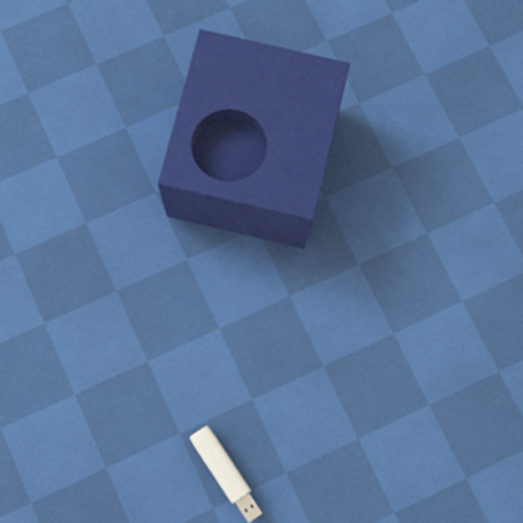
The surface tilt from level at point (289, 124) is 0 degrees.
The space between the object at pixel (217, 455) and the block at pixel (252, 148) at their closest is 102mm.
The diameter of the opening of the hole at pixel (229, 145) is 36mm.
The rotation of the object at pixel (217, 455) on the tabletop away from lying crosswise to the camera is 56 degrees.
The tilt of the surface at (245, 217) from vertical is 0 degrees.
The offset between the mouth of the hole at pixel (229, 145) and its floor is 13mm.
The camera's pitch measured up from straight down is 13 degrees.
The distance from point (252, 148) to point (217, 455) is 152mm.
